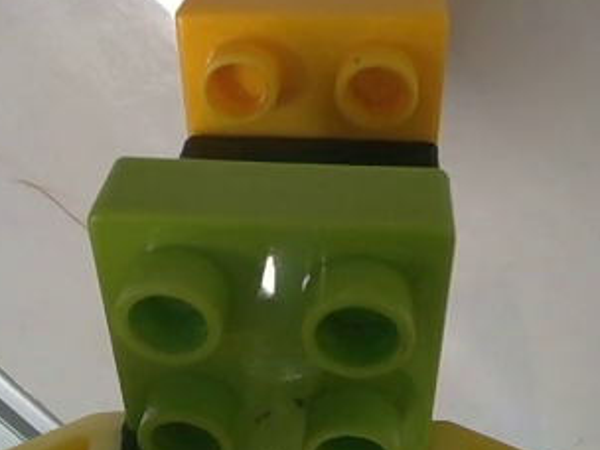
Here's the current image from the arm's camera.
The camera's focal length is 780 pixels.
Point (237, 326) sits 74 millimeters from the camera.
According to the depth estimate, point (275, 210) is 69 millimeters from the camera.
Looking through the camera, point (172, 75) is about 180 millimeters away.
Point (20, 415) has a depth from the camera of 268 millimeters.
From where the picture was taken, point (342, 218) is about 68 millimeters away.
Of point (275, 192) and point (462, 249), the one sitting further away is point (462, 249).
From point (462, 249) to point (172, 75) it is 85 millimeters.
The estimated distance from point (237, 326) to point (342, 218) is 15 millimeters.
